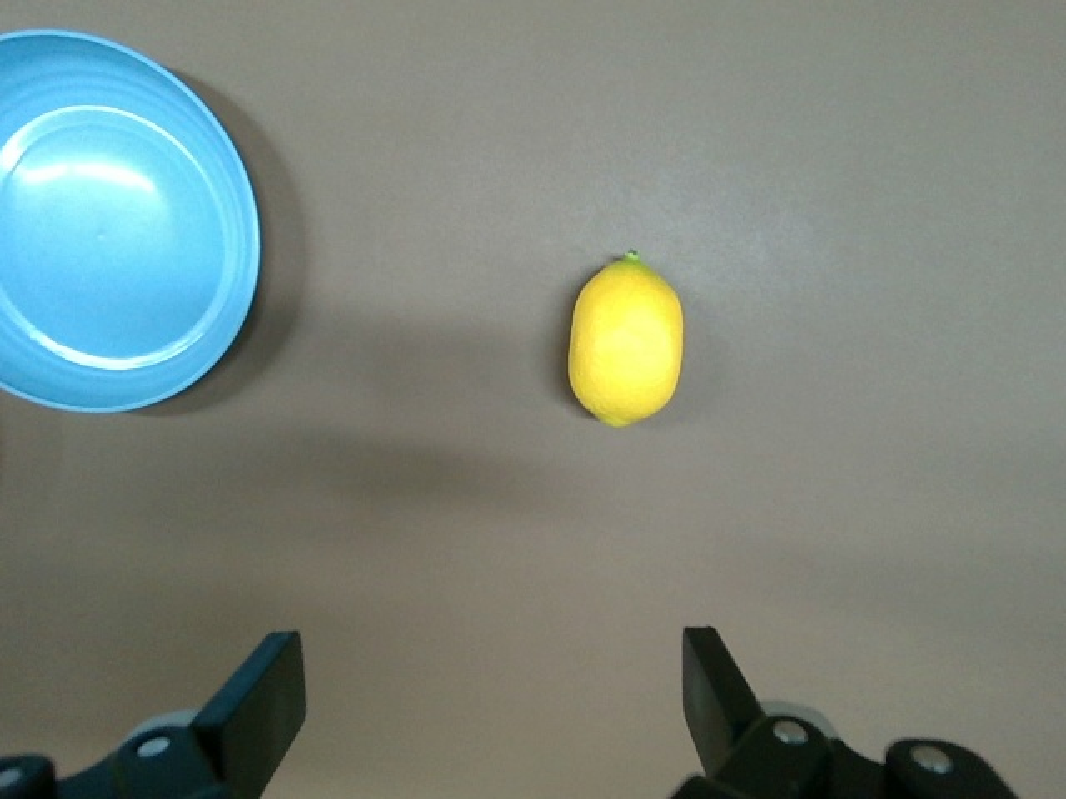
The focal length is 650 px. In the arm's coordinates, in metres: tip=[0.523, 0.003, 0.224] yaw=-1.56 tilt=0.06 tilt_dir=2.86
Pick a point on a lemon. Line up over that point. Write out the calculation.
Lemon: at (627, 332)
Where the gripper would land: (521, 435)
Error right in the image: about 0.056 m
Error up in the image: about 0.065 m
Image right, in the arm's axes = (cos(yaw), sin(yaw)) = (cos(-1.56), sin(-1.56)) = (0.011, -1.000)
Image up, in the arm's axes = (-sin(yaw), cos(yaw)) = (1.000, 0.011)
Move = error right * image right + error up * image up = 0.056 * (0.011, -1.000) + 0.065 * (1.000, 0.011) = (0.066, -0.055) m
Goal = tip + move = (0.523, 0.003) + (0.066, -0.055) = (0.589, -0.052) m
Length of the move = sqrt(0.066^2 + (-0.055)^2) = 0.086 m
Lined up before the move (within 0.02 m)? 0.086 >= 0.02, so no
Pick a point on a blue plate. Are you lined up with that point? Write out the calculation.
Blue plate: at (130, 223)
Where the gripper would land: (521, 435)
Error right in the image: about -0.218 m
Error up in the image: about 0.126 m
Image right, in the arm's axes = (cos(yaw), sin(yaw)) = (cos(-1.56), sin(-1.56)) = (0.011, -1.000)
Image up, in the arm's axes = (-sin(yaw), cos(yaw)) = (1.000, 0.011)
Move = error right * image right + error up * image up = -0.218 * (0.011, -1.000) + 0.126 * (1.000, 0.011) = (0.124, 0.219) m
Goal = tip + move = (0.523, 0.003) + (0.124, 0.219) = (0.647, 0.222) m
Length of the move = sqrt(0.124^2 + 0.219^2) = 0.252 m
Lined up (within 0.02 m)? 0.252 >= 0.02, so no
